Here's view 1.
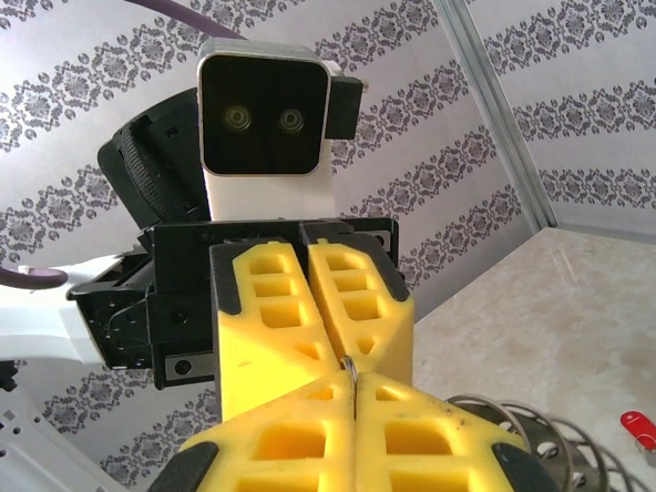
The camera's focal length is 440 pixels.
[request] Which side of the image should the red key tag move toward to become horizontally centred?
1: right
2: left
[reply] 2
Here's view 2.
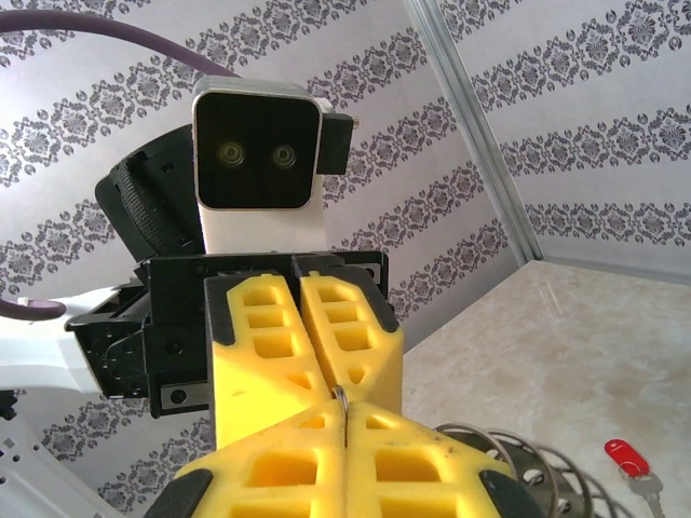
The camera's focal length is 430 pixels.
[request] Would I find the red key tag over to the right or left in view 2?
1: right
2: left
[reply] 1
